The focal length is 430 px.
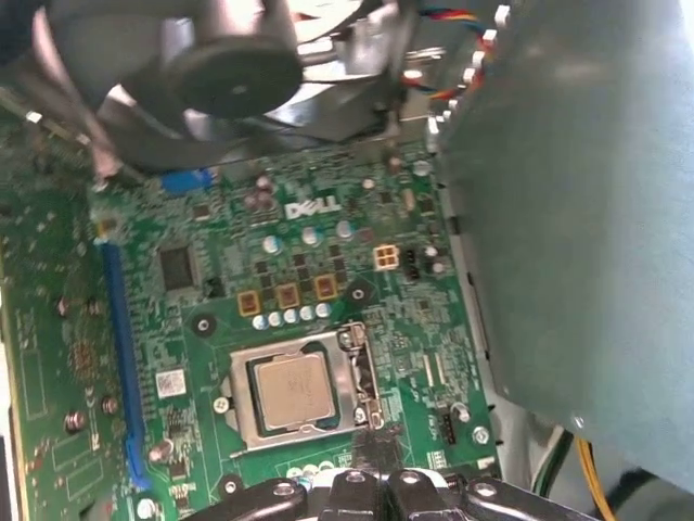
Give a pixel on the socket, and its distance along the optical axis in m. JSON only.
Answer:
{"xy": [240, 431], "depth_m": 0.197}

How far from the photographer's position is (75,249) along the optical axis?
173 millimetres

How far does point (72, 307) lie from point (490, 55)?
0.180 metres

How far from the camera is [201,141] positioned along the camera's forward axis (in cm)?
15.1

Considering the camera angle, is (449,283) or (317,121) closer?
(317,121)

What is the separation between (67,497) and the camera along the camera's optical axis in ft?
0.467

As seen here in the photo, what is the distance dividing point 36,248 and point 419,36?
0.162 metres

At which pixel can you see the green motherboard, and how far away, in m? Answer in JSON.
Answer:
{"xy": [272, 282], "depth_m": 0.205}

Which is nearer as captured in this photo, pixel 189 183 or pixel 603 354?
pixel 603 354

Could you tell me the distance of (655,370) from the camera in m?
0.099

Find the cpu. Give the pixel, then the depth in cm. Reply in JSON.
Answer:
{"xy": [295, 392], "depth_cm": 19.5}

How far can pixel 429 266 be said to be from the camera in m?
0.207

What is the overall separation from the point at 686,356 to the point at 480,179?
0.366 ft

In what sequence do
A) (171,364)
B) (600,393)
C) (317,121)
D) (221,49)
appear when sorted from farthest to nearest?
(171,364) → (317,121) → (600,393) → (221,49)

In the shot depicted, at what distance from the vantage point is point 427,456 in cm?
20.0

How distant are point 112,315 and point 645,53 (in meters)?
0.206

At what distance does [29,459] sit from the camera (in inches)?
5.12

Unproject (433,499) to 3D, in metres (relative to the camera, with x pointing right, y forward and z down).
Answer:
(0.021, 0.100, 0.055)

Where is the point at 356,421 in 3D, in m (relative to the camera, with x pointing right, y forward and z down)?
(0.005, 0.198, 0.072)

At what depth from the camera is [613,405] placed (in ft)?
0.387
